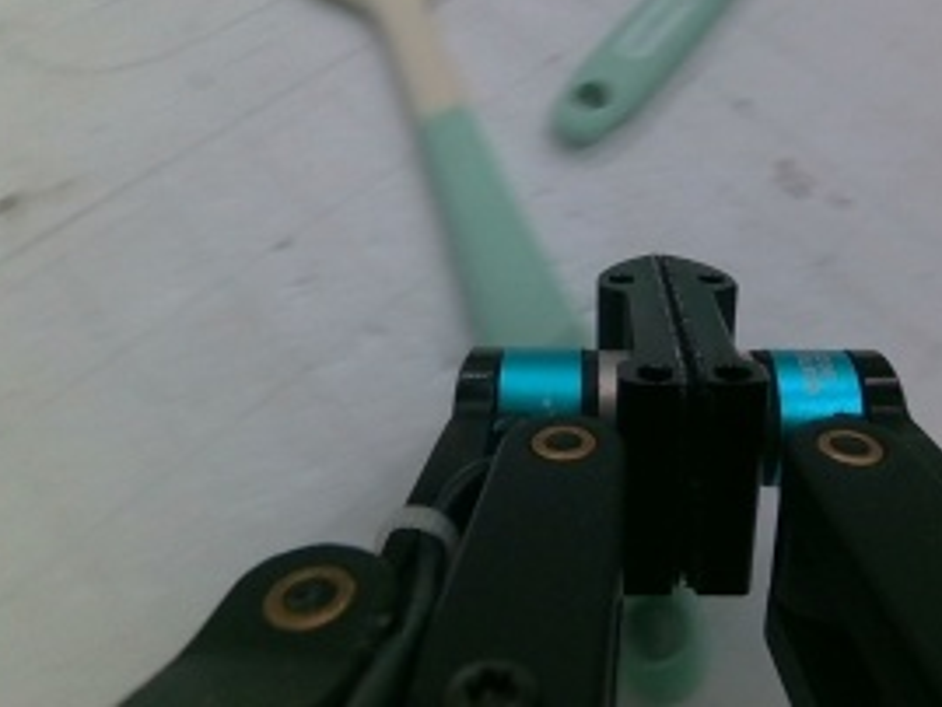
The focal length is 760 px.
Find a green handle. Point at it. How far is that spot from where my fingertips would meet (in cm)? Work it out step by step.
Where the fingertips would meet: pixel (649, 335), depth ≈ 11.4 cm
Green handle: pixel (527, 316), depth ≈ 12.9 cm
Forward = object depth - fingertip depth = 12.9 - 11.4 = 1.5 cm
Right of the fingertips ≈ -1.9 cm
Down from the fingertips ≈ -0.2 cm
Distance = sqrt(forward^2 + right^2 + down^2) = sqrt(1.5^2 + (-1.9)^2 + (-0.2)^2) = 2.4 cm
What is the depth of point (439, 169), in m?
0.144
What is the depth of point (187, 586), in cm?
10.6
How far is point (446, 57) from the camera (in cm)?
15.9
